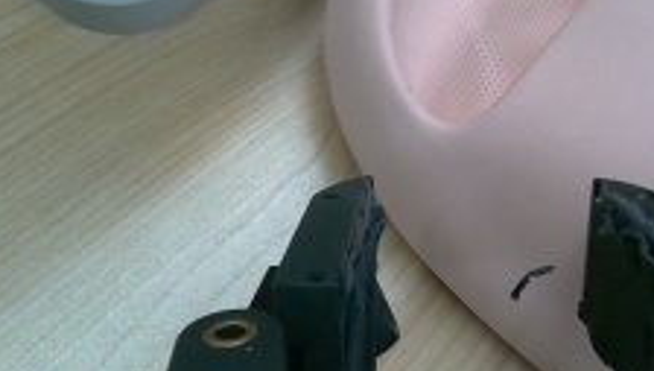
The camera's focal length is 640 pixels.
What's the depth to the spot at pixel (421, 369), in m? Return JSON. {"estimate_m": 0.153}
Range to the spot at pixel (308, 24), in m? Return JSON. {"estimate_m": 0.191}
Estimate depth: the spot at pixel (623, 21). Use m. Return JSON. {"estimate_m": 0.126}
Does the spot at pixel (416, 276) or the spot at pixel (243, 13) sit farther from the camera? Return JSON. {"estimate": "spot at pixel (243, 13)"}
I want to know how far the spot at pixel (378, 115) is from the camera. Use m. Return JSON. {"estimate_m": 0.151}
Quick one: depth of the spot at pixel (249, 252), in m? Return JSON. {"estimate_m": 0.161}
